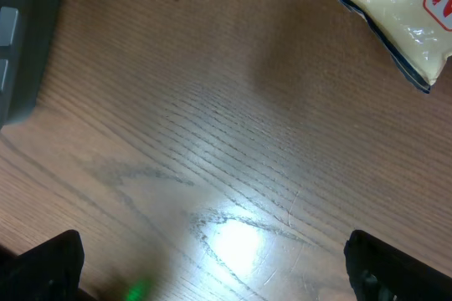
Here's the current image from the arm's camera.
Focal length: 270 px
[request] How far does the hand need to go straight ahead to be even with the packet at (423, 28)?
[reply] 7.4cm
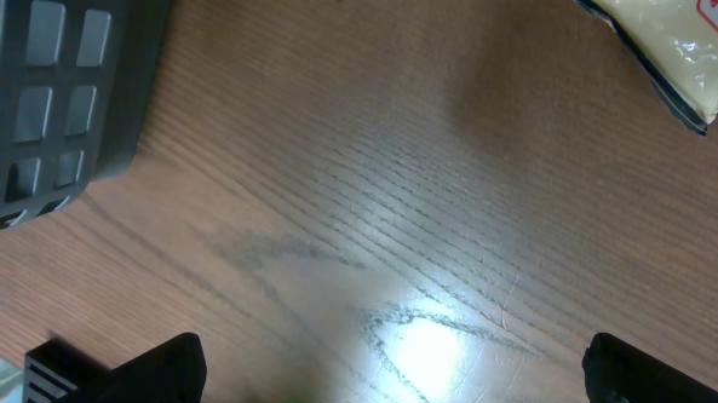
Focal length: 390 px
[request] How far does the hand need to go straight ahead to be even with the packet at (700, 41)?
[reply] 7.4cm
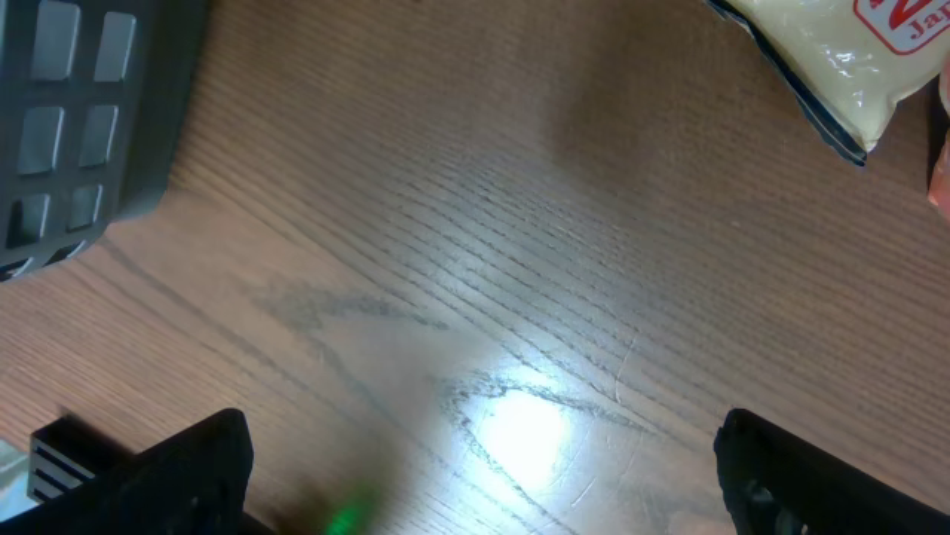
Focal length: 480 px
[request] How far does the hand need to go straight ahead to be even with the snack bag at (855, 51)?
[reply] 7.2cm
